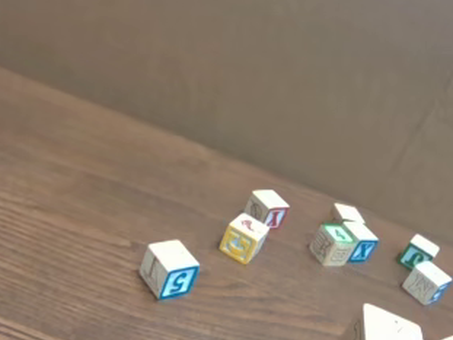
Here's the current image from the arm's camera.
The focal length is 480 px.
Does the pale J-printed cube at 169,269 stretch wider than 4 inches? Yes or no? No.
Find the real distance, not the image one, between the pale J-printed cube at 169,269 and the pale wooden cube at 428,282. distance from the pale J-printed cube at 169,269 to the pale wooden cube at 428,282 is roughly 11.0 inches
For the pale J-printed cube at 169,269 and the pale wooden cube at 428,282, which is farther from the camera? In terms of distance to the camera, between the pale J-printed cube at 169,269 and the pale wooden cube at 428,282 the larger belongs to the pale wooden cube.
